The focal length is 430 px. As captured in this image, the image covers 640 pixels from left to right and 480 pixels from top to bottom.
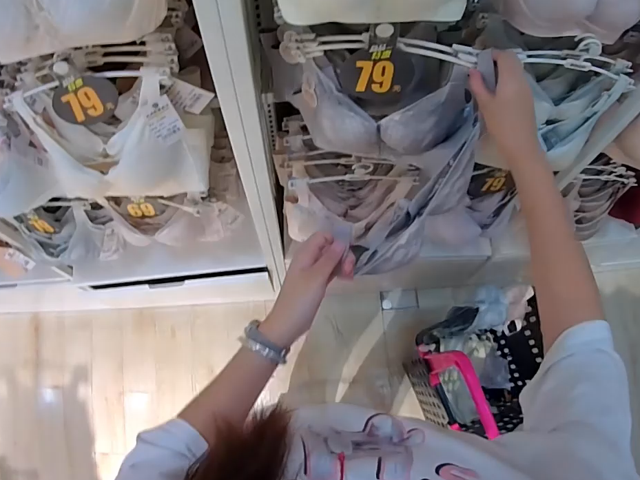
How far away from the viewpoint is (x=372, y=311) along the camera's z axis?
1.551 m

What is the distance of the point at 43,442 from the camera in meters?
1.309

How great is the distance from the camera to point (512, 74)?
42.1 centimetres

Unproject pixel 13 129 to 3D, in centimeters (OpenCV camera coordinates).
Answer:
(-50.8, -19.2, 55.3)

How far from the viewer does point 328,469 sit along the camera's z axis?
11.98 inches

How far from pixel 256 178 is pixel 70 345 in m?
1.266

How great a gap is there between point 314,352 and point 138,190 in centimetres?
101.1

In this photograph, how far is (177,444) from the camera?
400 mm

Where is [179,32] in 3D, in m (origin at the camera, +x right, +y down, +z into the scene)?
(-0.230, -0.346, 0.616)

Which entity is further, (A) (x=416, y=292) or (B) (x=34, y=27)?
(A) (x=416, y=292)

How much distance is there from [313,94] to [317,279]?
0.304 metres

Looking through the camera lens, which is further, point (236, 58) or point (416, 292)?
point (416, 292)

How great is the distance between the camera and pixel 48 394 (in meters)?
1.380

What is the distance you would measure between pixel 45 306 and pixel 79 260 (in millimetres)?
673

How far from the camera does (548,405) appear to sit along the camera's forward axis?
0.329 m

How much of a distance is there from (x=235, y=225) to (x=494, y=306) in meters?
0.712

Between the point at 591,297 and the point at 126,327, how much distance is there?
1.588 m

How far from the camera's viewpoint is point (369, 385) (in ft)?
4.845

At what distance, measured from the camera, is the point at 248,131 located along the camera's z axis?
2.002 feet

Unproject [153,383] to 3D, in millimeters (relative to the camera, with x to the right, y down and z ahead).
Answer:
(-618, 528, 1426)
